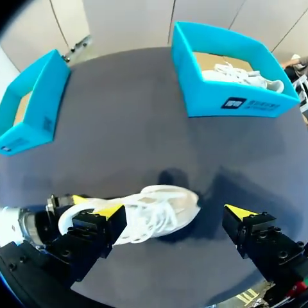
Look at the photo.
The shoe at 147,215 appears at a camera distance of 206 mm.
The camera is separated from the point at 105,173 by 311 mm.
The depth of the point at 150,100 is 350 mm.
